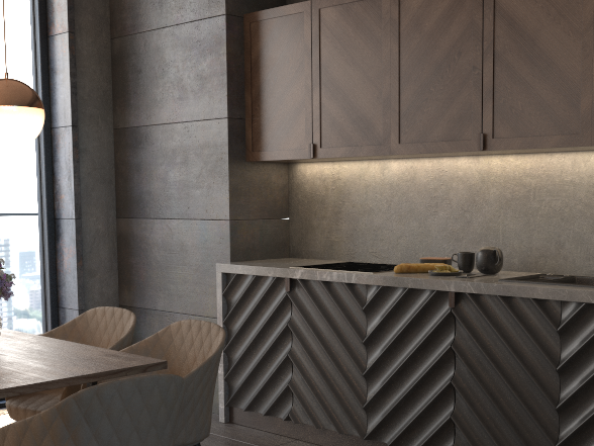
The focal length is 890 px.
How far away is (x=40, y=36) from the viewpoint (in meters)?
6.08

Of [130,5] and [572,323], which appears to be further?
[130,5]

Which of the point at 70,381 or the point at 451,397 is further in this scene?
the point at 451,397

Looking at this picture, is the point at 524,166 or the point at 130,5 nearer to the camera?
the point at 524,166

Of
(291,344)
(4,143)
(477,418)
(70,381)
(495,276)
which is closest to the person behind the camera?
(70,381)

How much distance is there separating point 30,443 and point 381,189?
118 inches

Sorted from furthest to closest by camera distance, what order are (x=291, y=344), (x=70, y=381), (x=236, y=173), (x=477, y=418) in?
1. (x=236, y=173)
2. (x=291, y=344)
3. (x=477, y=418)
4. (x=70, y=381)

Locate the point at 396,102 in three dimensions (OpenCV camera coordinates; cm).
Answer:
(51, -61, 460)

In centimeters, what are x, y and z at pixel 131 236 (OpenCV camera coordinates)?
(-111, 9, 609)

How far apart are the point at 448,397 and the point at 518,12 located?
71.1 inches

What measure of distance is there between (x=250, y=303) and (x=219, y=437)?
0.77 m

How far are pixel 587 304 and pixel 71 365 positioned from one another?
2.04m

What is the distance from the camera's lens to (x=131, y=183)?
19.9 feet

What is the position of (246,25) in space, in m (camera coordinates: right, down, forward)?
(-0.29, -1.16, 5.40)

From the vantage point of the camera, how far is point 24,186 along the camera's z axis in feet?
19.8

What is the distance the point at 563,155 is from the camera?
14.1 feet

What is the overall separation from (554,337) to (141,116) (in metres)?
3.28

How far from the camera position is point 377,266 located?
490cm

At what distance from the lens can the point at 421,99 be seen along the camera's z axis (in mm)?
4489

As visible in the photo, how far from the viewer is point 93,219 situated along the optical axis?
20.0 feet

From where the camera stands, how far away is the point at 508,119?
4128mm

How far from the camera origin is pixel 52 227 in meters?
6.13

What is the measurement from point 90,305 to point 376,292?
2453 mm
